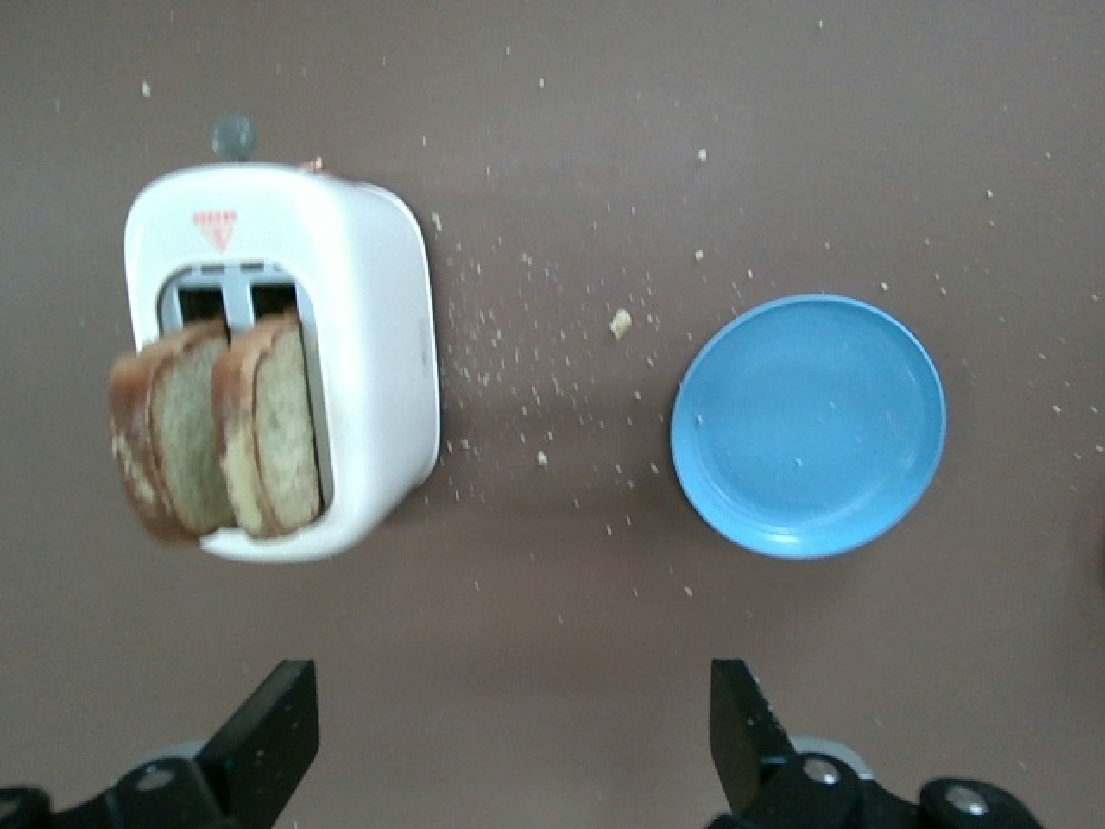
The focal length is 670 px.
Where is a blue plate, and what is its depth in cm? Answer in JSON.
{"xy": [808, 427], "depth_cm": 50.6}
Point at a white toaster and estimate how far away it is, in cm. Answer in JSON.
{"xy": [372, 372], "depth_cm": 37.7}
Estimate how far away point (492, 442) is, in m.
0.533
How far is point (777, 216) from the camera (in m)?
0.480
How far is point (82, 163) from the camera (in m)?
0.504
